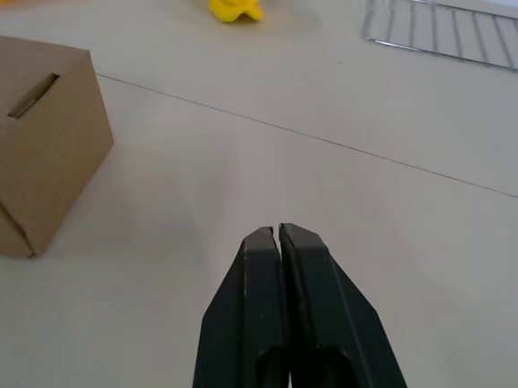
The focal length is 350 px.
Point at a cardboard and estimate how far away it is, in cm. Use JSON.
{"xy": [45, 136], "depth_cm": 15.2}
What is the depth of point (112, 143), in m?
0.213
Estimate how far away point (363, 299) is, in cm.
6.8
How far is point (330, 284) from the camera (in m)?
0.067
